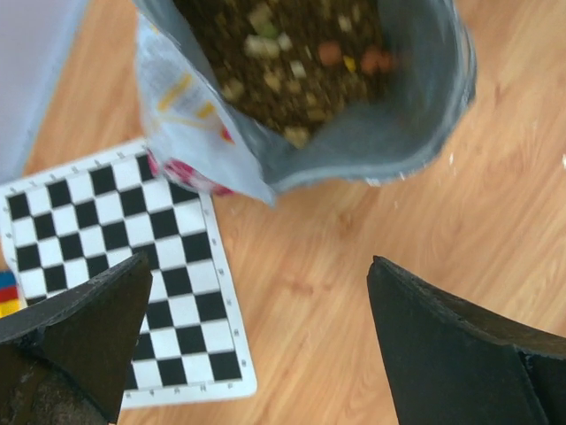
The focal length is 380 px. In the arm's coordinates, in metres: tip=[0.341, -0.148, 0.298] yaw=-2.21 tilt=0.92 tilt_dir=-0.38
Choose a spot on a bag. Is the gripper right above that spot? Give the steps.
Bag: at (420, 105)
Spot straight below the gripper: (343, 229)
Error right in the image: about 0.065 m
Error up in the image: about 0.083 m
Image right, in the arm's axes = (cos(yaw), sin(yaw)) = (cos(-2.21), sin(-2.21)) = (-0.597, -0.803)
Image up, in the arm's axes = (-sin(yaw), cos(yaw)) = (0.803, -0.597)
Move = error right * image right + error up * image up = 0.065 * (-0.597, -0.803) + 0.083 * (0.803, -0.597) = (0.028, -0.102) m
Target = tip + move = (0.341, -0.148) + (0.028, -0.102) = (0.369, -0.250) m
Distance to move = sqrt(0.028^2 + (-0.102)^2) = 0.106 m
Lined up (within 0.02 m)? 0.106 >= 0.02, so no
